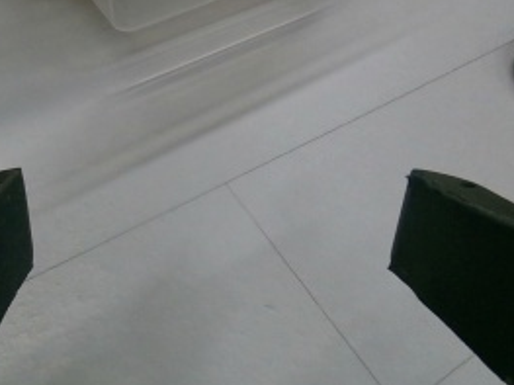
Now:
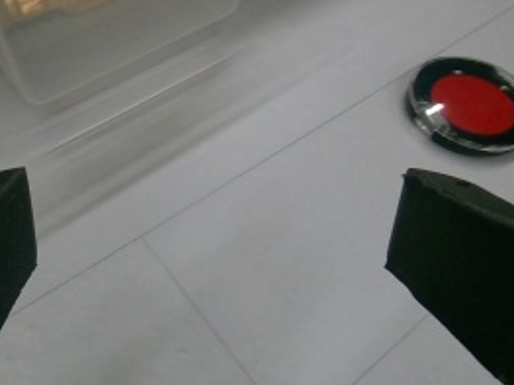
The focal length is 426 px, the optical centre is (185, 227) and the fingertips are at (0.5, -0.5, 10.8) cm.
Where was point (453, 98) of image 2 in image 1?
out of view
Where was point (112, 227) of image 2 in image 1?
[194, 171]
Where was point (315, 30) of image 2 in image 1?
out of view
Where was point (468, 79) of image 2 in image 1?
out of view
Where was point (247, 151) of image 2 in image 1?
[340, 106]
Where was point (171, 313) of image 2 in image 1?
[257, 265]
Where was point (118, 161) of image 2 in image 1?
[200, 104]
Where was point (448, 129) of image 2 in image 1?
out of view
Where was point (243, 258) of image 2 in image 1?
[337, 215]
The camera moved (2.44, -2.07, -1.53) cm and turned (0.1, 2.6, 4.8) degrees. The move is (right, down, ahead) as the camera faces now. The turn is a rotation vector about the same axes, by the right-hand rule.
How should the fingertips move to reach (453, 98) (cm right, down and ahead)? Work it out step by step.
In image 1: out of view, so can't triangulate
Depth: about 20.9 cm
Right of the camera: about 13.3 cm
Down from the camera: about -6.4 cm
Offset = (right, down, depth) - fingertips = (13.3, -6.4, 20.9) - (0.5, -0.5, 10.8) = (12.8, -5.9, 10.1) cm
Would closing now pinch that exact spot? no
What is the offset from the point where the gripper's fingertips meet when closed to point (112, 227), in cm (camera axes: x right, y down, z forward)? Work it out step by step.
In image 1: (194, 171)
Lens distortion: small
Corrected for the turn = (194, 171) rotated by (-0.1, -2.6, -4.8) degrees = (170, 172)
Shift in x = 170 - 112 = 58 px
Pixels from centre = 170 - 185 = -15 px
Depth = (focal length * move right - pixels from centre * move ahead) / shift = (426 * 2.44 - (-15) * (-1.53)) / 58 = (1039.44 - 22.95) / 58 = 1016.49 / 58 = 17.5 cm
Right of the camera = (x - centre x) * depth / focal length = (112 - 185) * 17.5 / 426 = -3.0 cm
Down from the camera = (y - centre y) * depth / focal length = (227 - 227) * 17.5 / 426 = 0.0 cm
Offset = (right, down, depth) - fingertips = (-3.0, 0.0, 17.5) - (0.5, -0.5, 10.8) = (-3.5, 0.5, 6.7) cm
Would closing now pinch that exact spot? no
